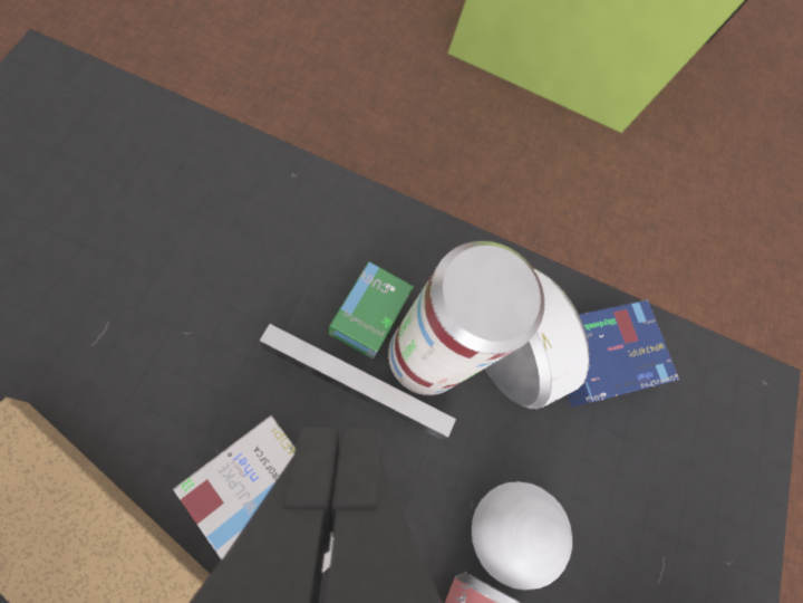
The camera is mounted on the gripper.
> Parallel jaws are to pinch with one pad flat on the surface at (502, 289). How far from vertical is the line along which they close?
Around 0 degrees
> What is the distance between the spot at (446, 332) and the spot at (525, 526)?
Around 12.7 cm
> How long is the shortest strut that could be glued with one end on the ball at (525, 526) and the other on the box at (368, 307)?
Around 10.7 cm
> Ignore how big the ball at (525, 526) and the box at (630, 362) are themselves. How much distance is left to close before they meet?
Around 6.6 cm
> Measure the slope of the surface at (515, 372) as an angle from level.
Around 90 degrees
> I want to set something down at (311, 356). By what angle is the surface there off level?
Around 0 degrees
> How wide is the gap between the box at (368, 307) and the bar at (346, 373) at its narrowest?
Around 1.5 cm
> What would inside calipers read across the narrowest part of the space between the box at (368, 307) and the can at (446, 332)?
Around 0.4 cm
